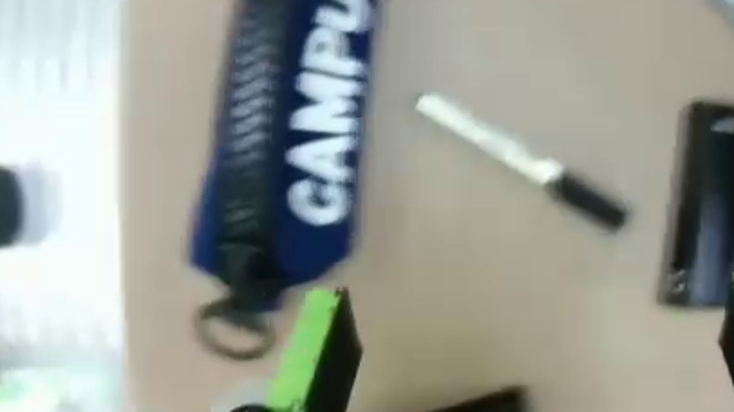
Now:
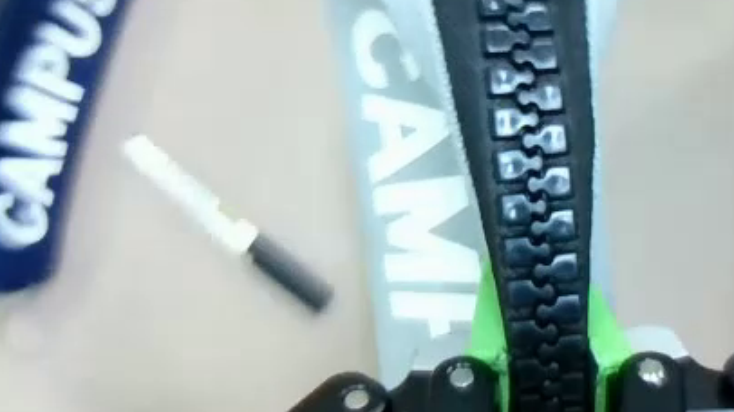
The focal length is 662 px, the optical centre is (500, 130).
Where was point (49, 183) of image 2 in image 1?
[345, 160]
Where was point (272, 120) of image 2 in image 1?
[547, 61]
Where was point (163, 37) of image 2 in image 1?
[422, 1]
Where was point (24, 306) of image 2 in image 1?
[334, 283]
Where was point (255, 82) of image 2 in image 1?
[524, 28]
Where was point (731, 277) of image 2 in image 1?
out of view
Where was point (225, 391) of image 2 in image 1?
[544, 315]
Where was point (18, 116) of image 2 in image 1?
[308, 101]
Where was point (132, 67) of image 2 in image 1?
[398, 35]
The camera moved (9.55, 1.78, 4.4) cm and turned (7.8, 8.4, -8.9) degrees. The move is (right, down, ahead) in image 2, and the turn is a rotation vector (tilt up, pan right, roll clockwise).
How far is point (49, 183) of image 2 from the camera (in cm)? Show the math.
In image 1: (345, 160)
Lens distortion: too large to triangulate
Estimated depth ≈ 28.8 cm
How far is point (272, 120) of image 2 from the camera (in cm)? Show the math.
In image 1: (547, 61)
Lens distortion: too large to triangulate
Estimated depth ≈ 34.1 cm
